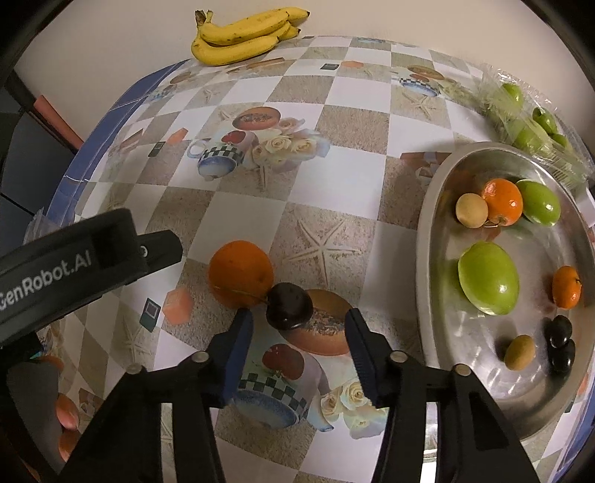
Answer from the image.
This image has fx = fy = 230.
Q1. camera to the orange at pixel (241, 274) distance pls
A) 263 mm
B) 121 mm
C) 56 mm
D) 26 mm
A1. B

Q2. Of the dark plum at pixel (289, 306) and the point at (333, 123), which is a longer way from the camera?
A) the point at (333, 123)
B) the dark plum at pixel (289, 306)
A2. A

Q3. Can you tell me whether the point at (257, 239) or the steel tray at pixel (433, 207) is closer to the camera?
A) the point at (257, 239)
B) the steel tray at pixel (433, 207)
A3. B

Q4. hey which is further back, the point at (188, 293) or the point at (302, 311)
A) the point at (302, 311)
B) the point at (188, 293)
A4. B

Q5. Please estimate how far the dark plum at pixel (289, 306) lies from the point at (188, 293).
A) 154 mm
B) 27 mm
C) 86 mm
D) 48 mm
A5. C

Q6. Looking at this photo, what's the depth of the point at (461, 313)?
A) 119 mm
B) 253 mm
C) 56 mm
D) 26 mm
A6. A

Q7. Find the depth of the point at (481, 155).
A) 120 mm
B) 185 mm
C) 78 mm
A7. A

